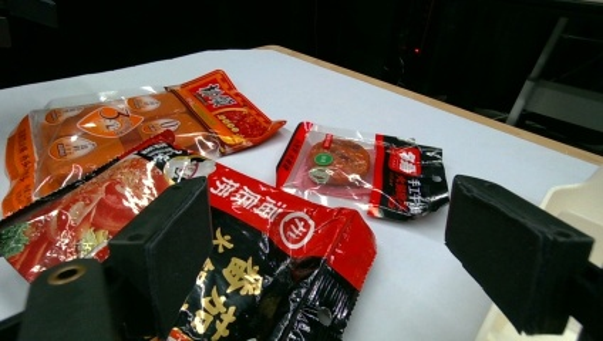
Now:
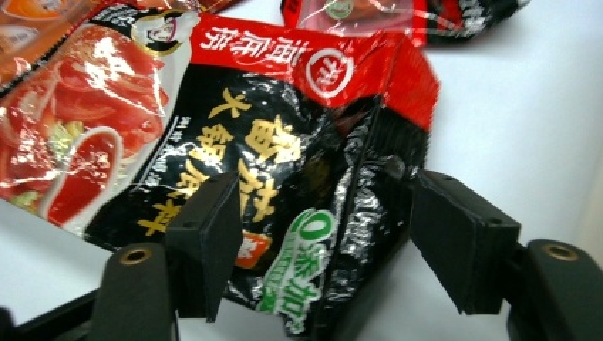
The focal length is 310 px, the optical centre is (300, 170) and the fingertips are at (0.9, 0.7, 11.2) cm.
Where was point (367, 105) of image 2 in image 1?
[314, 264]
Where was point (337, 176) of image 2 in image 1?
[279, 317]
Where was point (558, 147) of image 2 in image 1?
[457, 321]
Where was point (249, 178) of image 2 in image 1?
[217, 303]
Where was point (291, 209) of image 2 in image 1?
[241, 335]
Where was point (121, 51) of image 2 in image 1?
[153, 181]
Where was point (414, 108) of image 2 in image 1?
[350, 271]
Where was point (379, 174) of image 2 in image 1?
[311, 320]
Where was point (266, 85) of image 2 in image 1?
[248, 232]
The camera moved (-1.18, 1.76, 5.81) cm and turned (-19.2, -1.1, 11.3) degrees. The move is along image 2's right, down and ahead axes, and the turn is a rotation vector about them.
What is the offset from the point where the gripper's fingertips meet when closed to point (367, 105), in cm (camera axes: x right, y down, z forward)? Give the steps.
In image 1: (314, 264)
Lens distortion: small
Corrected for the turn = (314, 264) rotated by (19.2, 1.1, -11.3) degrees = (327, 153)
Parallax in y = 153 - 105 = 48 px
Pixels from centre = 153 - 170 = -17 px
Depth = (focal length * move down - pixels from centre * move ahead) / parallax = (310 * 1.76 - (-17) * 5.81) / 48 = (545.6 - (-98.77)) / 48 = 644.37 / 48 = 13.4 cm
Right of the camera = (x - centre x) * depth / focal length = (367 - 300) * 13.4 / 310 = 2.9 cm
Down from the camera = (y - centre y) * depth / focal length = (105 - 170) * 13.4 / 310 = -2.8 cm
Offset = (right, down, depth) - fingertips = (2.9, -2.8, 13.4) - (0.9, 0.7, 11.2) = (2.0, -3.5, 2.2) cm
Would closing now pinch that exact spot? no
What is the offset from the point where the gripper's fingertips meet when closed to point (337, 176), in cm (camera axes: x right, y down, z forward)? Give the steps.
In image 1: (279, 317)
Lens distortion: small
Corrected for the turn = (279, 317) rotated by (19.2, 1.1, -11.3) degrees = (303, 205)
Parallax in x = 303 - 337 = -34 px
Pixels from centre = 303 - 300 = 3 px
Depth = (focal length * move right - pixels from centre * move ahead) / parallax = (310 * (-1.18) - 3 * 5.81) / (-34) = (-365.8 - 17.43) / (-34) = -383.23 / (-34) = 11.3 cm
Right of the camera = (x - centre x) * depth / focal length = (337 - 300) * 11.3 / 310 = 1.3 cm
Down from the camera = (y - centre y) * depth / focal length = (176 - 170) * 11.3 / 310 = 0.2 cm
Offset = (right, down, depth) - fingertips = (1.3, 0.2, 11.3) - (0.9, 0.7, 11.2) = (0.4, -0.5, 0.1) cm
Would closing now pinch that exact spot? yes
